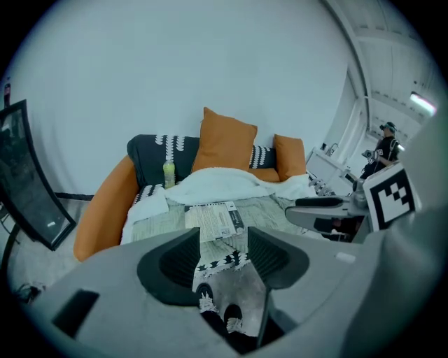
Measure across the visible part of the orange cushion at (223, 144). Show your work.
Real span ≈ 32.0 cm
Edges: (199, 140), (251, 150)
Apparent span = √((251 - 199)² + (150 - 140)²) = 53 px
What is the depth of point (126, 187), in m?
0.422
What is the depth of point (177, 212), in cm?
44.8
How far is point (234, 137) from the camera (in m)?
0.575
